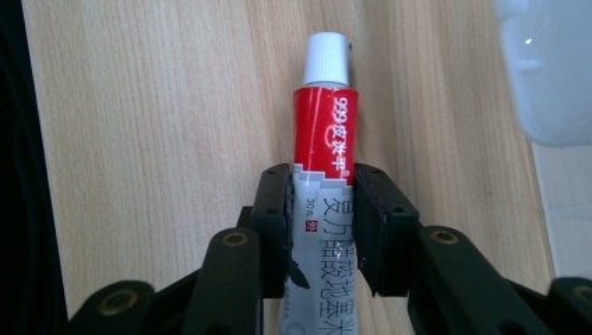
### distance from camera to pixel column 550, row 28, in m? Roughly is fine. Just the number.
0.11

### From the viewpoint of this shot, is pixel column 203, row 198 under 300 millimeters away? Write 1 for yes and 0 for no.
1

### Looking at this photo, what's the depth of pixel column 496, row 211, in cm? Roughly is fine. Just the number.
11

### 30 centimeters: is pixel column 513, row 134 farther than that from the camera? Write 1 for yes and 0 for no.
0

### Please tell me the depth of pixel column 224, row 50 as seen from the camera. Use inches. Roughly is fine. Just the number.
4

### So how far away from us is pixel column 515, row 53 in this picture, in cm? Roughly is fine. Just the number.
11

